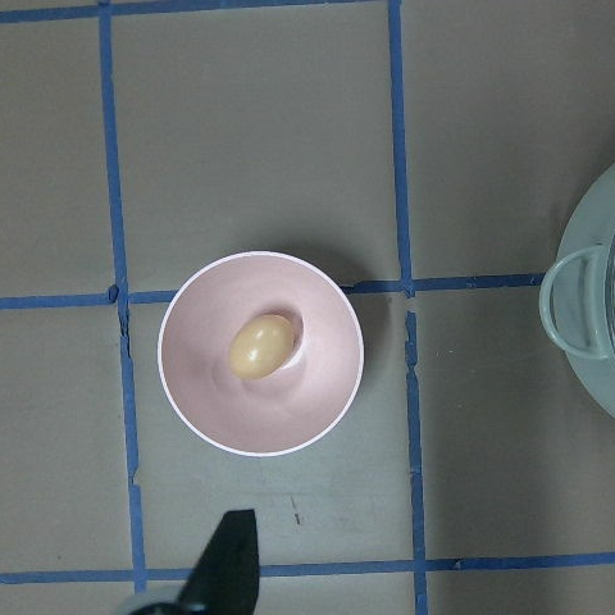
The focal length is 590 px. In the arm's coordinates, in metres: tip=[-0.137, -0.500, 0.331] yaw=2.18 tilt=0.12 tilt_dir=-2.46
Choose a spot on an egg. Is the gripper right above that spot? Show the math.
Egg: at (263, 342)
Spot straight below the gripper: (410, 379)
Error right in the image ≈ -0.113 m
Error up in the image ≈ 0.035 m
Image right, in the arm's axes = (cos(yaw), sin(yaw)) = (cos(2.18), sin(2.18)) = (-0.572, 0.820)
Image up, in the arm's axes = (-sin(yaw), cos(yaw)) = (-0.820, -0.572)
Move = error right × image right + error up × image up = -0.113 × (-0.572, 0.820) + 0.035 × (-0.820, -0.572) = (0.036, -0.113) m
Goal = tip + move = (-0.137, -0.500) + (0.036, -0.113) = (-0.101, -0.613) m
Distance to move = √(0.036² + (-0.113)²) = 0.119 m
Lined up (within 0.02 m)? 0.119 ≥ 0.02, so no
